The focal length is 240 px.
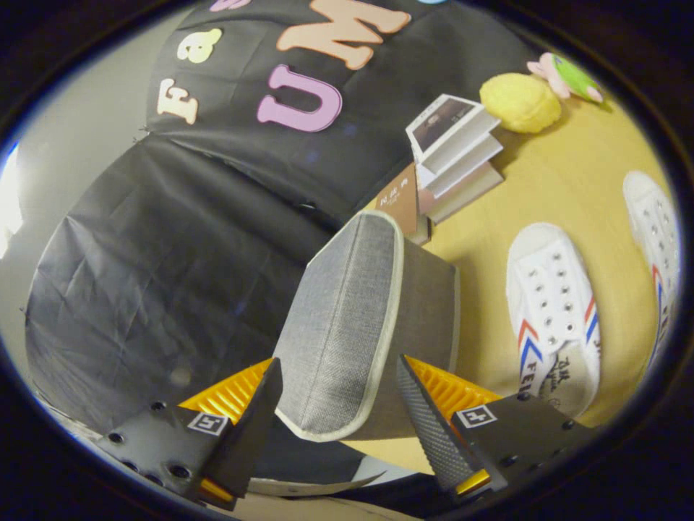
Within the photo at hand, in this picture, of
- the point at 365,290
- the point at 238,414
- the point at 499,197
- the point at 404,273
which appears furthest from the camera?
the point at 499,197

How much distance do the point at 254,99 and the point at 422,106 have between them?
0.597 metres

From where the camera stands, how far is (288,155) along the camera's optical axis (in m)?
0.888

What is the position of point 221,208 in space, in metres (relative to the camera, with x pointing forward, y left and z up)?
(0.922, 0.550, 0.271)

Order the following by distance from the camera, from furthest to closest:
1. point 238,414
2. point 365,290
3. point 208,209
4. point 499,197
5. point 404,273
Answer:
point 208,209 > point 499,197 > point 404,273 > point 365,290 > point 238,414

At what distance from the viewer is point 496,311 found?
0.817ft

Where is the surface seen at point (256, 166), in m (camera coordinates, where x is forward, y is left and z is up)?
(0.954, 0.409, 0.496)

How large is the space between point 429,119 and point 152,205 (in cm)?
110.3

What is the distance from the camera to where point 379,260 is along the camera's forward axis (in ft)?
0.734

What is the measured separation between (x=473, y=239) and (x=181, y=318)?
0.929 metres

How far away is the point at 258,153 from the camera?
2.908 feet

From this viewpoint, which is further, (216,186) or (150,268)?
(216,186)

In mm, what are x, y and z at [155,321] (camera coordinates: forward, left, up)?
(638, 705, -251)

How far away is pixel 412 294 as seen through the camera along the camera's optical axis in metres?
0.243

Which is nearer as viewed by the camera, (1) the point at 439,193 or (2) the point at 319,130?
(1) the point at 439,193

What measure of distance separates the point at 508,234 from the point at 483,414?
0.991 feet

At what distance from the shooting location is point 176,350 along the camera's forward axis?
637 mm

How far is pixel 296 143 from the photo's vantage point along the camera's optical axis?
2.714ft

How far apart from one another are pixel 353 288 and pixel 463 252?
23.4 cm

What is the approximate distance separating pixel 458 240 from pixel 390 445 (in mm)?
412

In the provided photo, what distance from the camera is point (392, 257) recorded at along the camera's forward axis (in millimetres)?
225

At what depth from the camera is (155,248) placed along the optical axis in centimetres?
72.9

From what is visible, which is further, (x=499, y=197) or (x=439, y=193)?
(x=439, y=193)
